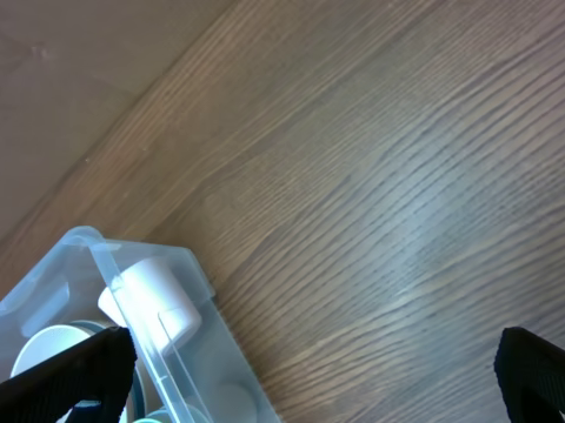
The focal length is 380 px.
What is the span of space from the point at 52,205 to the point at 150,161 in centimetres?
19.4

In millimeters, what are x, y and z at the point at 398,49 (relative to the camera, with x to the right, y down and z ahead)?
(112, -157, 360)

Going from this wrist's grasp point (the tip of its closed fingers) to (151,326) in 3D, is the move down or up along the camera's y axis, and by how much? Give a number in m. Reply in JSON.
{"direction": "down", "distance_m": 0.061}

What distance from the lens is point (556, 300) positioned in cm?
29.1

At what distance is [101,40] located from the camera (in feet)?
1.392

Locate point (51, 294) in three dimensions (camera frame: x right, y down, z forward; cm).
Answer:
(-23.3, 8.4, 40.1)

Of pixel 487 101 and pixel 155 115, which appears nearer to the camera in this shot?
pixel 487 101

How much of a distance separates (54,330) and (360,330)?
31.1 centimetres

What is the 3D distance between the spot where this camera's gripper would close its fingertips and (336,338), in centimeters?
29.7

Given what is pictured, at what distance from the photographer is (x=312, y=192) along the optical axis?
1.291ft

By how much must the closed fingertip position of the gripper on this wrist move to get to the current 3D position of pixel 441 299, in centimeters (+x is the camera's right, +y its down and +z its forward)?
(13.5, 4.4, 23.6)

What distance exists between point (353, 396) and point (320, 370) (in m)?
0.039

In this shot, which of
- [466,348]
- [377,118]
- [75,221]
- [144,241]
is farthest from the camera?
[75,221]

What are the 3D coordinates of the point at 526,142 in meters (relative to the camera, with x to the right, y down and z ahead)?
(0.206, -0.058, 0.306)

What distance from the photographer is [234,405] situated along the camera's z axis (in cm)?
37.5

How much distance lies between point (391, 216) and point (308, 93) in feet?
0.515

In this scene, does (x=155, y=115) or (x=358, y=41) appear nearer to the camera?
(x=358, y=41)

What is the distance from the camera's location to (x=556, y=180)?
11.61 inches

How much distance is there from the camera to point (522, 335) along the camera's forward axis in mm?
81

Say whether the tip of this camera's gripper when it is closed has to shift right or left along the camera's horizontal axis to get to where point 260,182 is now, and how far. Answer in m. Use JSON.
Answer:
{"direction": "left", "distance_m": 0.030}

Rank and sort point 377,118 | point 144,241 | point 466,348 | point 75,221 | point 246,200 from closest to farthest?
point 466,348
point 377,118
point 246,200
point 144,241
point 75,221

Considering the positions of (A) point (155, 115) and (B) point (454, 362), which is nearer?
(B) point (454, 362)

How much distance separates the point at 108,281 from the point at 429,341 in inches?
11.02

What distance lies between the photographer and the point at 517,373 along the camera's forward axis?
0.081 meters

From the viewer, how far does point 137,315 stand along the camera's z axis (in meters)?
0.312

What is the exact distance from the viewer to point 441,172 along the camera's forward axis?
13.24 inches

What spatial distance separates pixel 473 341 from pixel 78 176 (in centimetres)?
53.8
